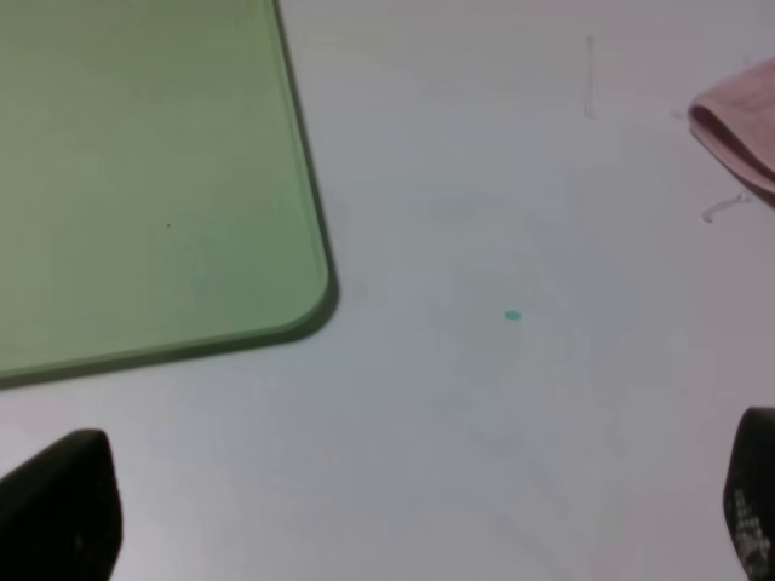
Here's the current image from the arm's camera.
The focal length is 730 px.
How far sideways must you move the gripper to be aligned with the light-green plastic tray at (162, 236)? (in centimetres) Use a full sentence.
To line the gripper up with the light-green plastic tray at (162, 236), it needs to move 13.5 centimetres left.
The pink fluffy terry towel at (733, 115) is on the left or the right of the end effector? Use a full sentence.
The pink fluffy terry towel at (733, 115) lies to the gripper's right.
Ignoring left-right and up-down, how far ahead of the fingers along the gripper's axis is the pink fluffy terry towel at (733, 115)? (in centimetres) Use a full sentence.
The remaining forward travel before the fingers are even with the pink fluffy terry towel at (733, 115) is 34.9 centimetres.
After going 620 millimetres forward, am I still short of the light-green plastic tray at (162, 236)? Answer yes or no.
no
